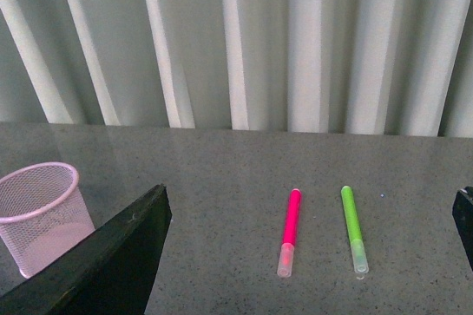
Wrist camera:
How far is the green marker located at x=353, y=229 from the end of the gripper fingers? I need it in m. Just the number. 0.355
distance from camera to the pink pen located at x=292, y=219? I need it in m. Just the number. 0.439
Should the arm shift up or down, in the image from its camera, to be aimed at the pink pen located at x=292, y=219? down
